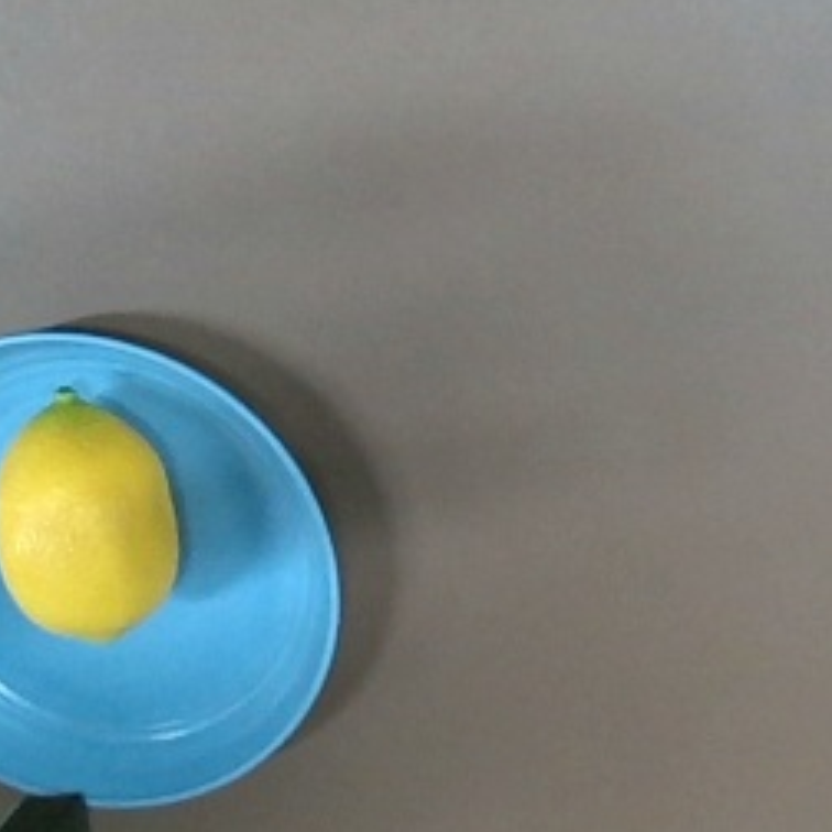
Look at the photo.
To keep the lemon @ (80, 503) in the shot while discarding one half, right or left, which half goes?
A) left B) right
B)
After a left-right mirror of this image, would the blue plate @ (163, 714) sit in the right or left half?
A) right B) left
A)
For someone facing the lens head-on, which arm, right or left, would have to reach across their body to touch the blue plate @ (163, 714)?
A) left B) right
A)
